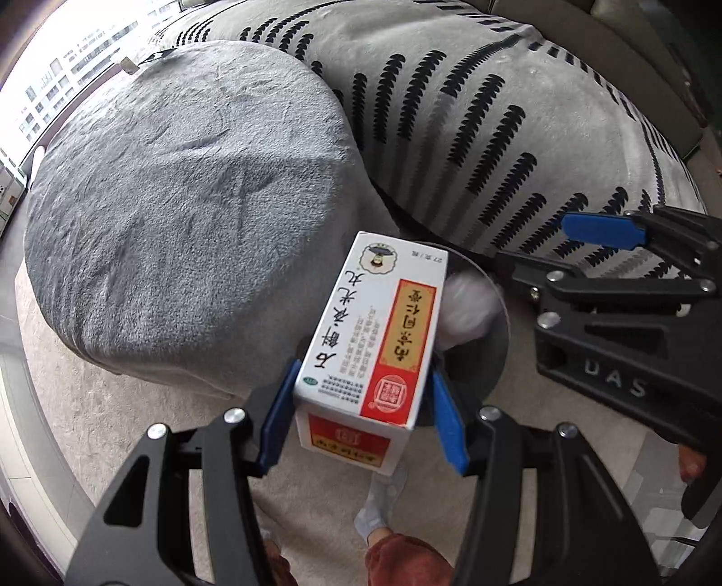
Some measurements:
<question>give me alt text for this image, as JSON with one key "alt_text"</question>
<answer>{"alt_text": "Fisheye view of a gripper holding a small printed box beside grey plush and patterned fabric, with a person's feet below"}</answer>
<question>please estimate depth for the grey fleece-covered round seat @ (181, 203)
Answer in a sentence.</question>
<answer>The grey fleece-covered round seat @ (181, 203) sits about 19.4 centimetres away.</answer>
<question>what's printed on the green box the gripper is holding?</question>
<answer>The box in the gripper is white and red, not green, and it has Chinese characters printed on it.</answer>
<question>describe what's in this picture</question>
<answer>A black gripper with blue tips holds a white and red box with Chinese writing above a round container, next to a grey plush rounded surface and fabric with a black leaf-like pattern.</answer>
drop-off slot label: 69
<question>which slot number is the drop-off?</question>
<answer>The drop-off is slot 69.</answer>
